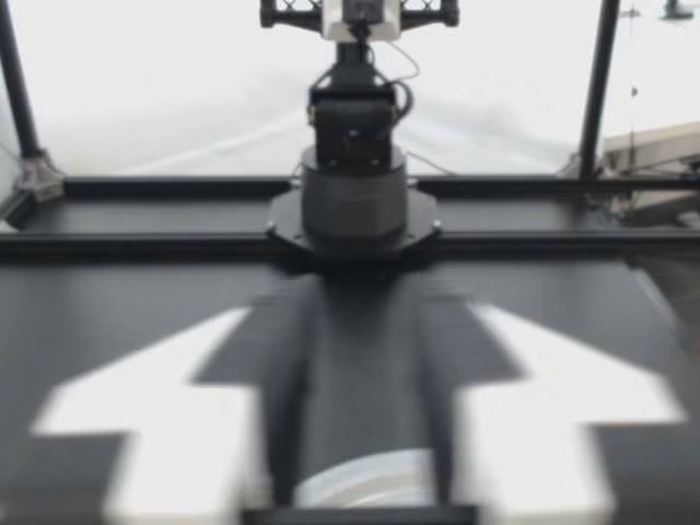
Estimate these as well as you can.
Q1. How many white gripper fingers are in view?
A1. There are two white gripper fingers.

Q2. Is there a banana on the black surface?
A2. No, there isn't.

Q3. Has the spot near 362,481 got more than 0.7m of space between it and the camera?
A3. No

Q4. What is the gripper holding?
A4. Nothing.

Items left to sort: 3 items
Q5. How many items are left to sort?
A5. 3 items.

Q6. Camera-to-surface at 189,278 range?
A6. 0.725m

